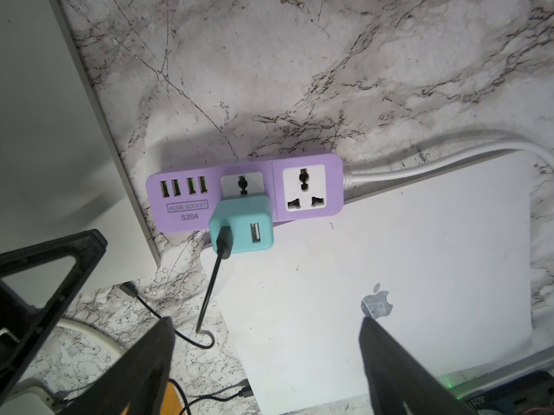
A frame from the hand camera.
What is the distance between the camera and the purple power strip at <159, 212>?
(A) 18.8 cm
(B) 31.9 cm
A
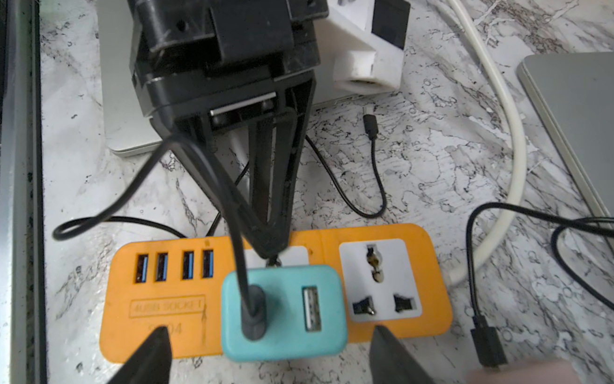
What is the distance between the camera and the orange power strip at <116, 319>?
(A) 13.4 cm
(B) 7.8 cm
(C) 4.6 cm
A
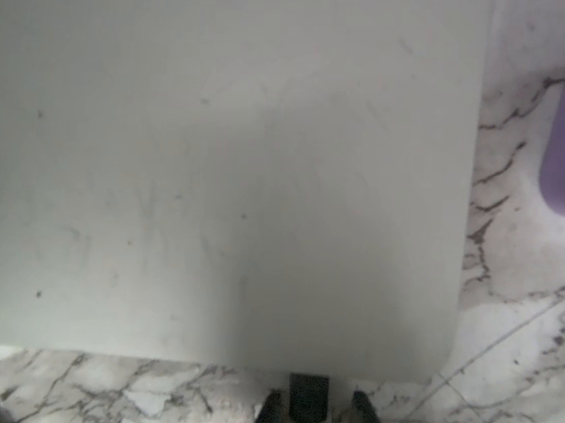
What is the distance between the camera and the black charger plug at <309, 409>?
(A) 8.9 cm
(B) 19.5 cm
A
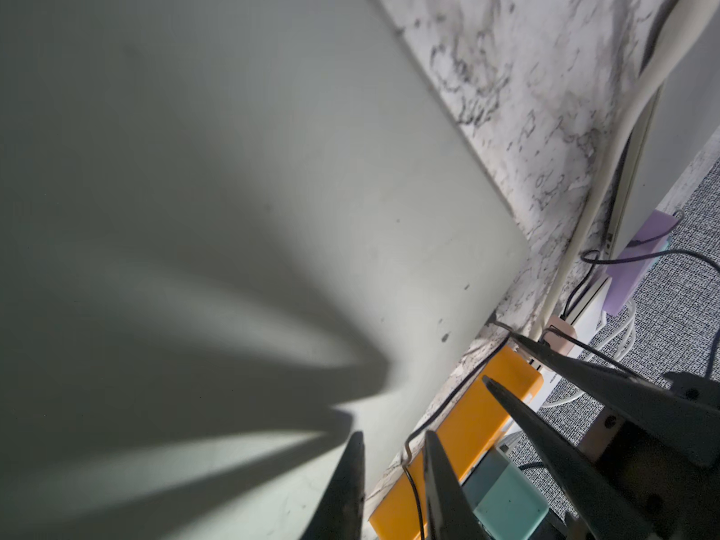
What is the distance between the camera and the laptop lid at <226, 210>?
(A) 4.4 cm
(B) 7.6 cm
A
